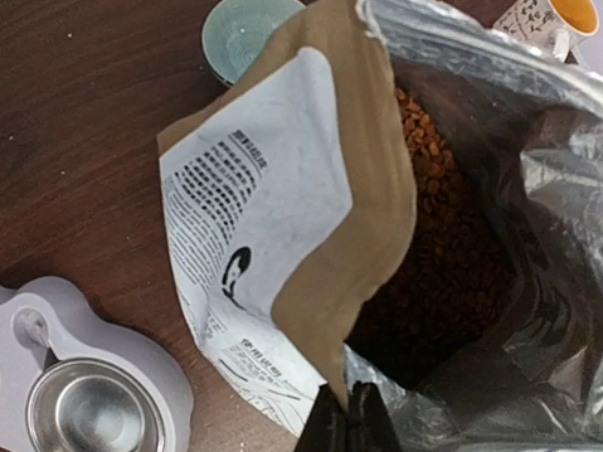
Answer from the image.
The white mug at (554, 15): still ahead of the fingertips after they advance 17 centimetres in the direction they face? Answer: Yes.
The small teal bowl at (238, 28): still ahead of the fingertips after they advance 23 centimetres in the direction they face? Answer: Yes.
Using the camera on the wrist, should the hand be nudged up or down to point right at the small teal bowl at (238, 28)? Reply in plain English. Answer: It has to go up to point at the small teal bowl at (238, 28).
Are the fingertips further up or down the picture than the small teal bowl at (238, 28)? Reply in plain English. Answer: The fingertips are further down in the picture.
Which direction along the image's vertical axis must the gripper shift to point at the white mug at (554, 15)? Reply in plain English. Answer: Up, in the camera frame.
